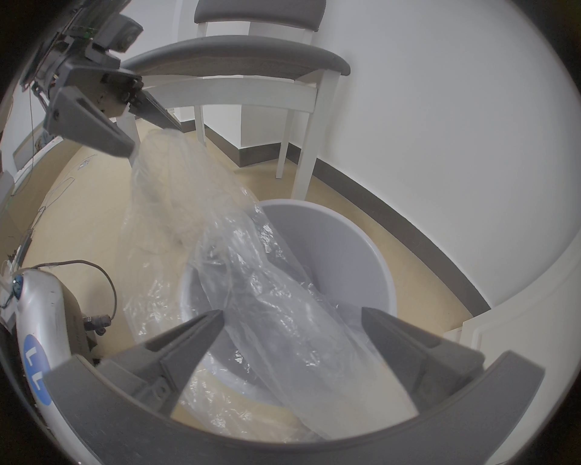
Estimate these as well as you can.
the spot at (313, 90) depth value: 176 millimetres
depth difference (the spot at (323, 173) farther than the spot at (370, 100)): 308 millimetres
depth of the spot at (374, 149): 495 millimetres
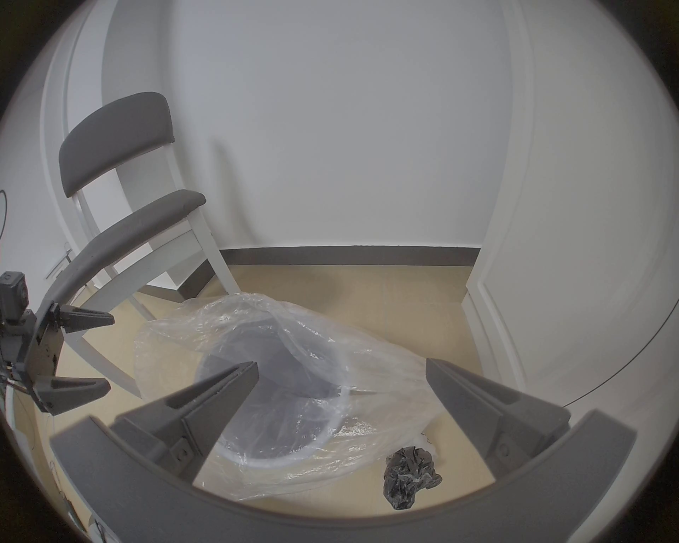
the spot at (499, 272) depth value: 328 millimetres
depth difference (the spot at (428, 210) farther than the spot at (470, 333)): 119 millimetres
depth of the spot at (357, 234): 672 millimetres
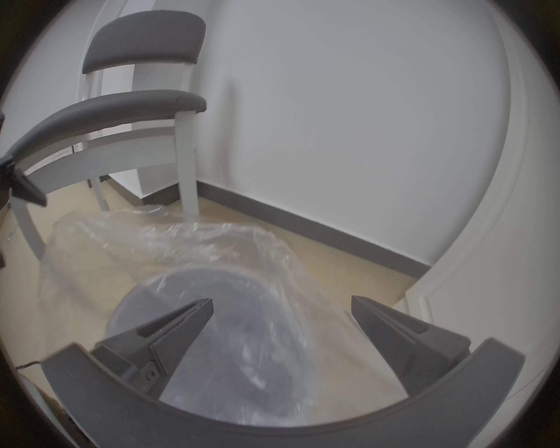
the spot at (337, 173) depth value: 488 millimetres
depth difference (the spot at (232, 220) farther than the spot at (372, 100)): 326 millimetres
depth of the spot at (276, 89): 406 millimetres
